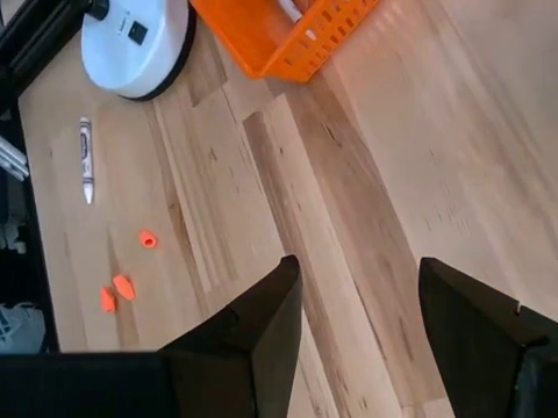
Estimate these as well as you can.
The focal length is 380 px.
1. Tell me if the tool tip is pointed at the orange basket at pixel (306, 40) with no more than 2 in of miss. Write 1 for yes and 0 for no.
0
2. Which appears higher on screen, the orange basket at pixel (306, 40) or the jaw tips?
The orange basket at pixel (306, 40).
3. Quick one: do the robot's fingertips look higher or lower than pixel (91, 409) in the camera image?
Higher.
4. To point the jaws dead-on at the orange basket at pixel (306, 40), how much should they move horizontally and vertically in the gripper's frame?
1.0 in to the left; 2.8 in up.
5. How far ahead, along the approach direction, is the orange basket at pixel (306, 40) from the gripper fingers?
6.0 in.
